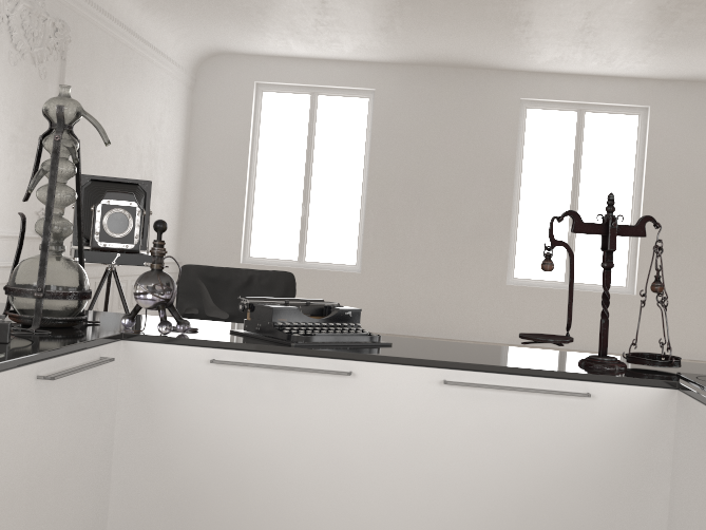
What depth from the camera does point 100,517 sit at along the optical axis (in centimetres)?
246

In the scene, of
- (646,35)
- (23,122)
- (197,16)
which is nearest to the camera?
(23,122)

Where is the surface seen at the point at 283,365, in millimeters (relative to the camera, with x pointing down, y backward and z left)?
(265, -2465, 183)

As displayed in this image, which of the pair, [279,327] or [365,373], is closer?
[365,373]

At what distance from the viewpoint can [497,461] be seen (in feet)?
7.92

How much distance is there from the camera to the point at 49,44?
28.1 feet

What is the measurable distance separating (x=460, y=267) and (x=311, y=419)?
35.4 ft

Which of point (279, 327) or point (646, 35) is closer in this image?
point (279, 327)

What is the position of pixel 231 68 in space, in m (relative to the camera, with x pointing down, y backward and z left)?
(-2.84, -13.41, 1.75)

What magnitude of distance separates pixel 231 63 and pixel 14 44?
18.7 ft

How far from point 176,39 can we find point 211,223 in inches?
107

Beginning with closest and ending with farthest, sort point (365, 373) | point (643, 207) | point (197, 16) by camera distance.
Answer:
1. point (365, 373)
2. point (197, 16)
3. point (643, 207)

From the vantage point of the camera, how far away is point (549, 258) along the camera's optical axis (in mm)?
2515

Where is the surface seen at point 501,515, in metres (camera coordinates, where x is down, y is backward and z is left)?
(0.64, -2.42, -0.38)

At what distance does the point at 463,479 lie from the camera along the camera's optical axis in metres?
2.42

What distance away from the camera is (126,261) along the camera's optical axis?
6.07 m

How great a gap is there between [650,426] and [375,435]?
2.31 feet

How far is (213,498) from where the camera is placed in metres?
2.49

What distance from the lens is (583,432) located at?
2.39 meters

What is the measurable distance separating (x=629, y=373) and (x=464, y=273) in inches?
421

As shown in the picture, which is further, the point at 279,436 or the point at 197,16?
the point at 197,16

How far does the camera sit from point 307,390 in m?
2.46

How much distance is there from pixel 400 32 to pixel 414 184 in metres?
2.58
